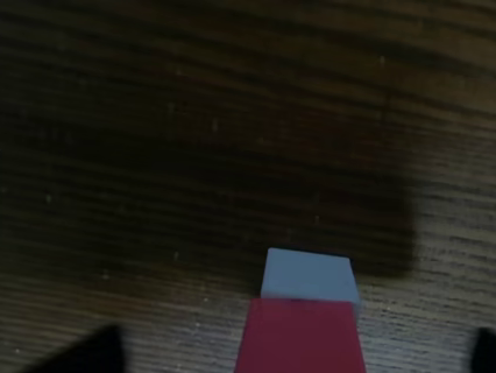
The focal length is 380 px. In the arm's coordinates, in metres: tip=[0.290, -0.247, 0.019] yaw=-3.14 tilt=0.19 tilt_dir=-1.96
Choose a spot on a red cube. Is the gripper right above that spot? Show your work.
Red cube: at (300, 354)
Spot straight below the gripper: (293, 350)
Error right in the picture ≈ 0.002 m
Error up in the picture ≈ 0.007 m
Picture right, in the arm's axes = (cos(yaw), sin(yaw)) = (cos(-3.14), sin(-3.14)) = (-1.000, -0.002)
Picture up, in the arm's axes = (-sin(yaw), cos(yaw)) = (0.002, -1.000)
Move = error right × picture right + error up × picture up = 0.002 × (-1.000, -0.002) + 0.007 × (0.002, -1.000) = (-0.002, -0.007) m
New position = tip + move = (0.290, -0.247) + (-0.002, -0.007) = (0.288, -0.254) m
Length of the move = √((-0.002)² + (-0.007)²) = 0.007 m
Lined up (within 0.02 m)? 0.007 < 0.02, so yes
